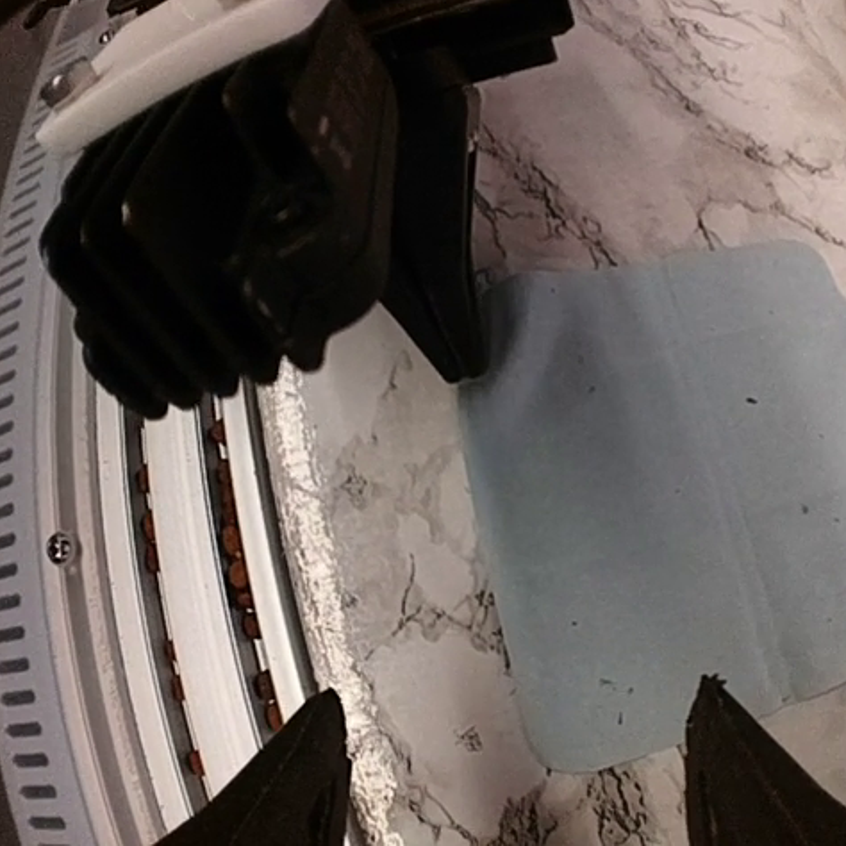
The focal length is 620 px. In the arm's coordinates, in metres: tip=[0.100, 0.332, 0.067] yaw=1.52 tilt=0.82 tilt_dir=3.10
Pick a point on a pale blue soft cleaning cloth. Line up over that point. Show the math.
Pale blue soft cleaning cloth: pixel (696, 497)
Spot straight below the gripper: (517, 696)
Gap right in the picture ≈ 0.050 m
Gap up in the picture ≈ 0.052 m
Picture right, in the arm's axes = (cos(yaw), sin(yaw)) = (cos(1.52), sin(1.52)) = (0.051, 0.999)
Picture up, in the arm's axes = (-sin(yaw), cos(yaw)) = (-0.999, 0.051)
Move = gap right × picture right + gap up × picture up = 0.050 × (0.051, 0.999) + 0.052 × (-0.999, 0.051) = (-0.049, 0.053) m
Target = tip + move = (0.100, 0.332) + (-0.049, 0.053) = (0.051, 0.385) m
Length of the move = √((-0.049)² + 0.053²) = 0.072 m
Lined up to begin with (within 0.02 m)? 0.072 ≥ 0.02, so no
